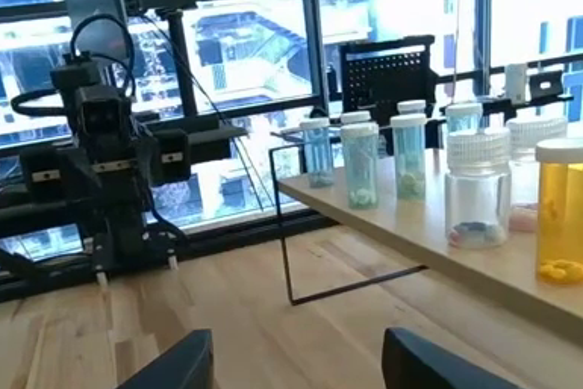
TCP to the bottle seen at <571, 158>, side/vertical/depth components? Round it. To touch the bottle seen at <571, 158>, the robot must shift its gripper 12 cm to the right, 3 cm up and 11 cm forward.
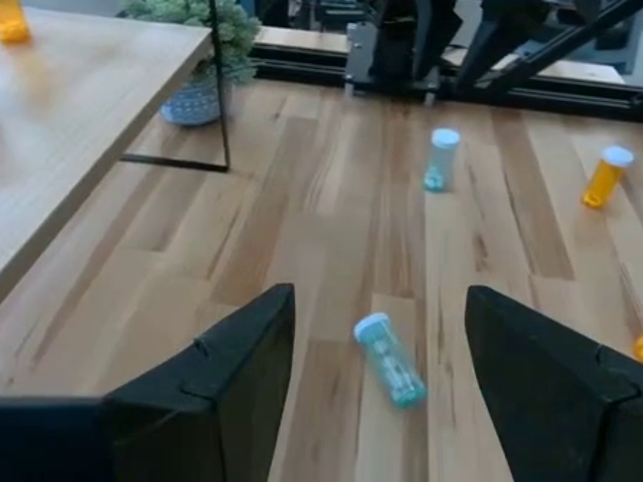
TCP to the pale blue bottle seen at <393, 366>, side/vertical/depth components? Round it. To touch the pale blue bottle seen at <393, 366>, the robot must shift its gripper 2 cm to the right, 14 cm down and 17 cm forward.
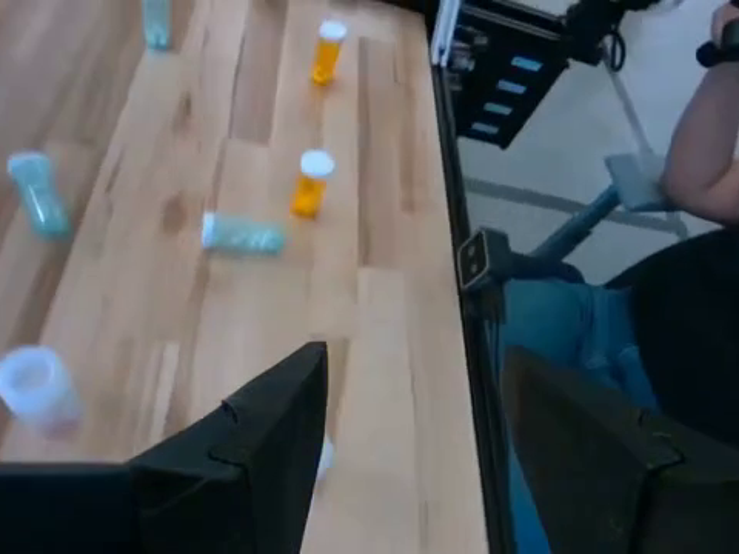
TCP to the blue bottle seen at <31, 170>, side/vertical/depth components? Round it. To touch the blue bottle seen at <31, 170>, the robot must shift its gripper 27 cm to the left, 1 cm up and 28 cm forward.
